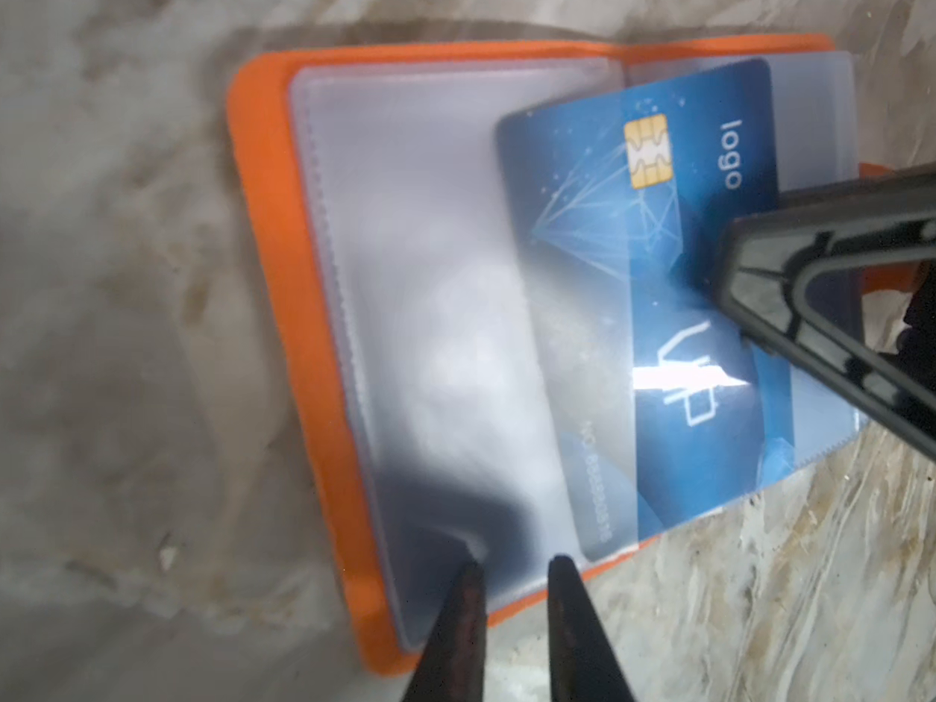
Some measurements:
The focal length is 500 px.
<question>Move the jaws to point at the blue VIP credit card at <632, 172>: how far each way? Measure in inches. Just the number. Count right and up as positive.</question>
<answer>(0.9, 2.6)</answer>
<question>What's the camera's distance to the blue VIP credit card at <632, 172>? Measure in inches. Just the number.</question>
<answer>3.5</answer>
